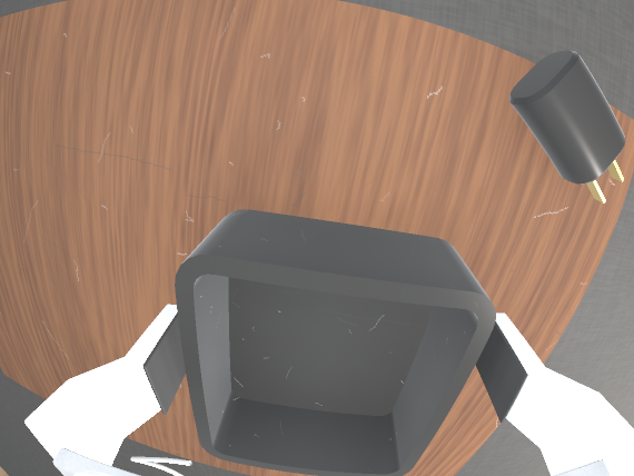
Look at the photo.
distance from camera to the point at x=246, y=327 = 13.9 cm
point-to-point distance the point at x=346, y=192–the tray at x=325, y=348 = 6.8 cm
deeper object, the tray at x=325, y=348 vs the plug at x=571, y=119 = The tray
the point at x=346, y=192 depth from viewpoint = 11.7 cm
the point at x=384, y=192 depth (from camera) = 11.6 cm
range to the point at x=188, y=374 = 10.5 cm
